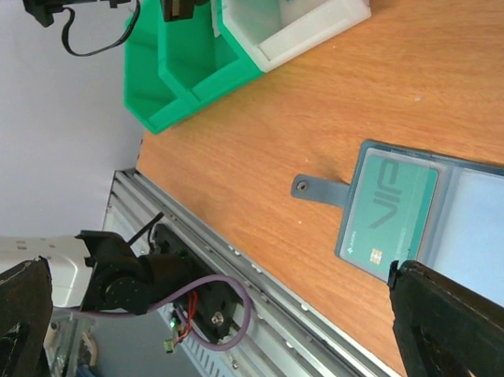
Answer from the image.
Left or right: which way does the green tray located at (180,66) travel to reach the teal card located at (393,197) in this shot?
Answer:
Right.
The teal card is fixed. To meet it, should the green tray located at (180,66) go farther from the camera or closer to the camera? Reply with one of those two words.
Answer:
Closer.
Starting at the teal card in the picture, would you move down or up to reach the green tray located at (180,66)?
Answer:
Up.
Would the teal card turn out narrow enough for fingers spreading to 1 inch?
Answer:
Nope.
